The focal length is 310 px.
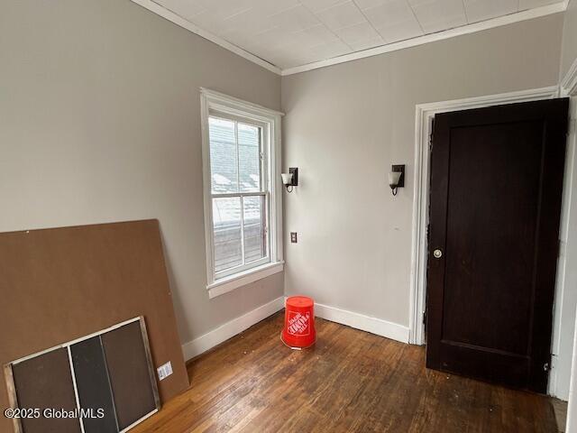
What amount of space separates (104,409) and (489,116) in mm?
3066

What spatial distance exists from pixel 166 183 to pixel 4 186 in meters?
0.92

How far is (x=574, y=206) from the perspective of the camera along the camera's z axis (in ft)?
6.61

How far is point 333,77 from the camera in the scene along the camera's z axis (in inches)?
121

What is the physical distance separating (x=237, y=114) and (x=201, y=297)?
1681mm

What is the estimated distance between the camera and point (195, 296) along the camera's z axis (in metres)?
2.60

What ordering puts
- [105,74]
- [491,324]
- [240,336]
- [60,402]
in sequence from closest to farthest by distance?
[60,402], [105,74], [491,324], [240,336]

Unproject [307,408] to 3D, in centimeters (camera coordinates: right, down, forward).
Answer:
(13, 125, 206)

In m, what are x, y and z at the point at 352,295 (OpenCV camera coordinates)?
(0.65, 0.79, 3.17)

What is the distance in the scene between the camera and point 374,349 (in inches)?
109

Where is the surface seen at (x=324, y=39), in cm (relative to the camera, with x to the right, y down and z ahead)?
(30, -148, 263)

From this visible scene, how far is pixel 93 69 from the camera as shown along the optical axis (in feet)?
6.28

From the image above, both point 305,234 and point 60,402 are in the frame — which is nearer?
point 60,402

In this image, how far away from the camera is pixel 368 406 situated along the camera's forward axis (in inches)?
81.8

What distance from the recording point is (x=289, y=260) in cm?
358

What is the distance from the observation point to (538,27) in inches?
85.7

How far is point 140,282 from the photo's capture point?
2115 millimetres

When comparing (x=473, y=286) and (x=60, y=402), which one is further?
(x=473, y=286)

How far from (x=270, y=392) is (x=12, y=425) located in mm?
1403

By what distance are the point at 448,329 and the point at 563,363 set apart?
0.70m

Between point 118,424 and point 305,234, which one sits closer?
point 118,424

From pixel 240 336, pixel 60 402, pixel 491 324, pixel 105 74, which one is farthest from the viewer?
pixel 240 336

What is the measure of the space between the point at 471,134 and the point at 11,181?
9.38ft
